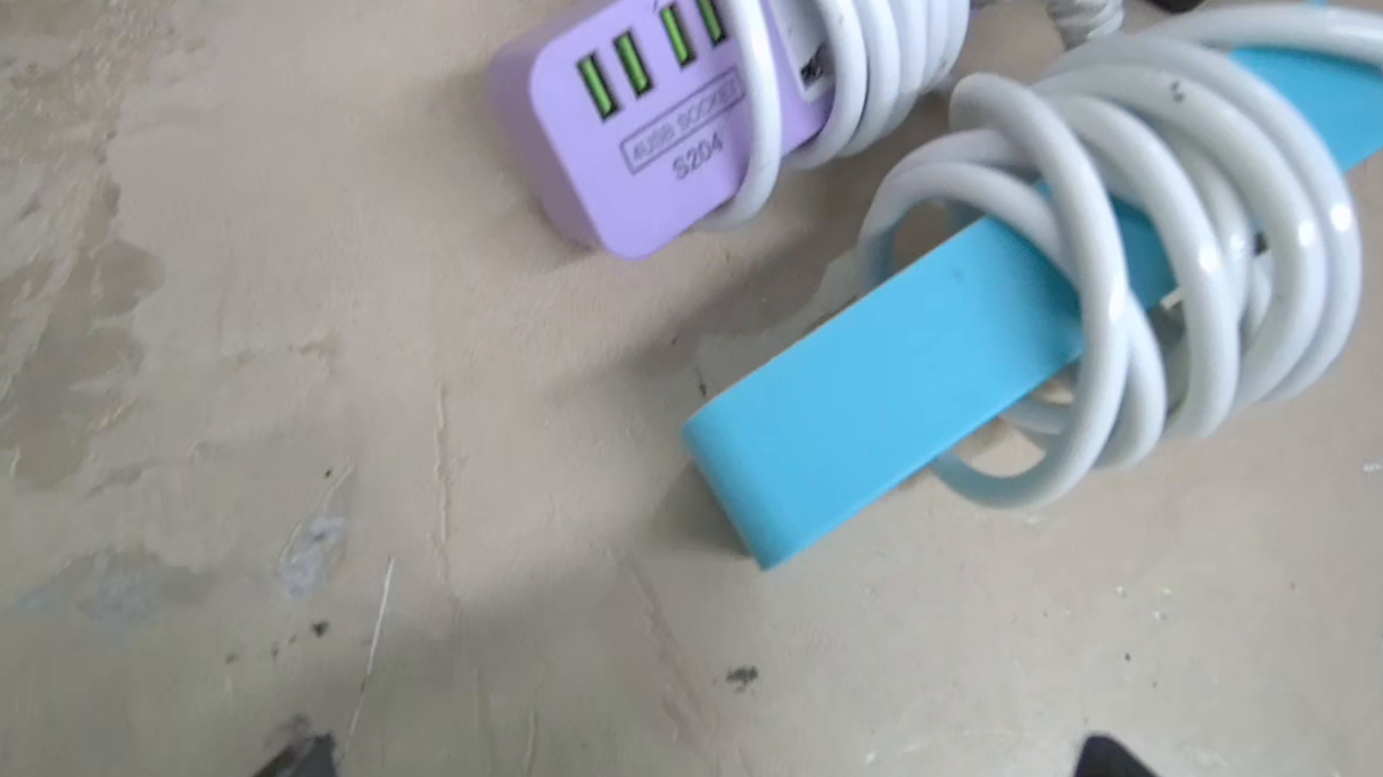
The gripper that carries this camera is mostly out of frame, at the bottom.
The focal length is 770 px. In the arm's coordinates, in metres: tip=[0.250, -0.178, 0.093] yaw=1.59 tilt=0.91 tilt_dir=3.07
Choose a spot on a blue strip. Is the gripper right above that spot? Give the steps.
Blue strip: at (914, 368)
Where the gripper would land: (667, 749)
Offset right in the picture ~ 0.041 m
Offset up in the picture ~ 0.060 m
Picture right, in the arm's axes = (cos(yaw), sin(yaw)) = (cos(1.59), sin(1.59)) = (-0.019, 1.000)
Picture up, in the arm's axes = (-sin(yaw), cos(yaw)) = (-1.000, -0.019)
Move = offset right * picture right + offset up * picture up = 0.041 * (-0.019, 1.000) + 0.060 * (-1.000, -0.019) = (-0.061, 0.040) m
New position = tip + move = (0.250, -0.178) + (-0.061, 0.040) = (0.189, -0.138) m
Length of the move = sqrt((-0.061)**2 + 0.040**2) = 0.073 m
Lined up (within 0.02 m)? 0.073 >= 0.02, so no
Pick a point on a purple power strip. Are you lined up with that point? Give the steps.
Purple power strip: at (633, 164)
Where the gripper would land: (667, 749)
Offset right in the picture ~ -0.012 m
Offset up in the picture ~ 0.105 m
Picture right, in the arm's axes = (cos(yaw), sin(yaw)) = (cos(1.59), sin(1.59)) = (-0.019, 1.000)
Picture up, in the arm's axes = (-sin(yaw), cos(yaw)) = (-1.000, -0.019)
Move = offset right * picture right + offset up * picture up = -0.012 * (-0.019, 1.000) + 0.105 * (-1.000, -0.019) = (-0.105, -0.014) m
New position = tip + move = (0.250, -0.178) + (-0.105, -0.014) = (0.145, -0.192) m
Length of the move = sqrt((-0.105)**2 + (-0.014)**2) = 0.106 m
Lined up (within 0.02 m)? 0.106 >= 0.02, so no
